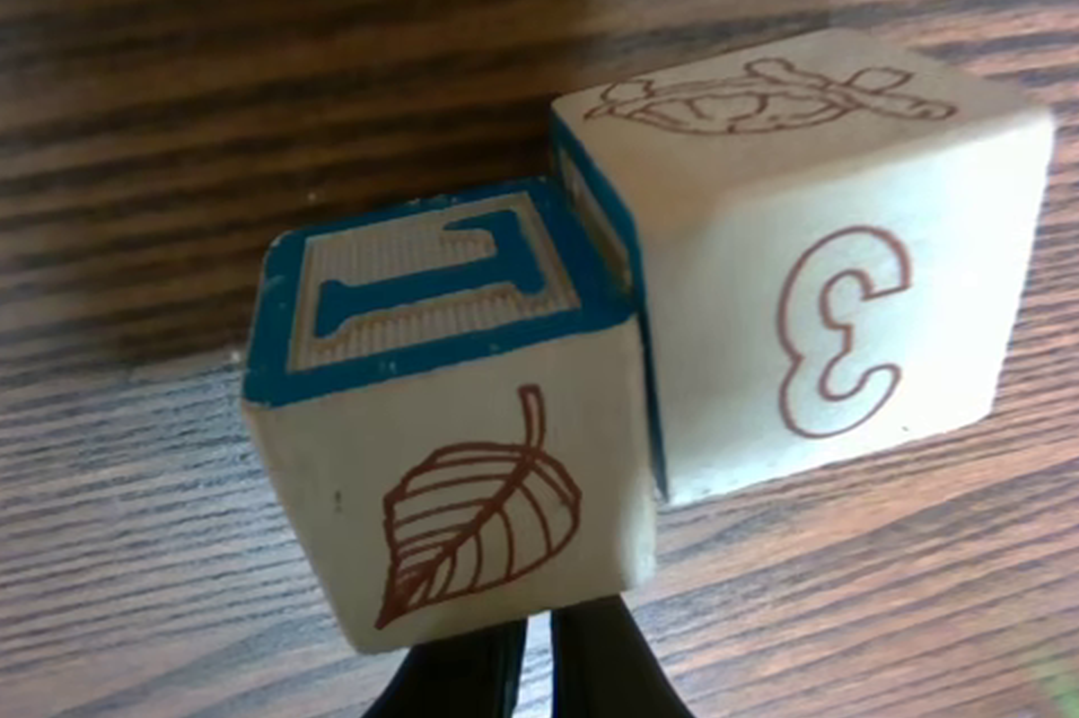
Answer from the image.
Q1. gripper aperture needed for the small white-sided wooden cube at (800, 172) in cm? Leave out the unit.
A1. 3.1

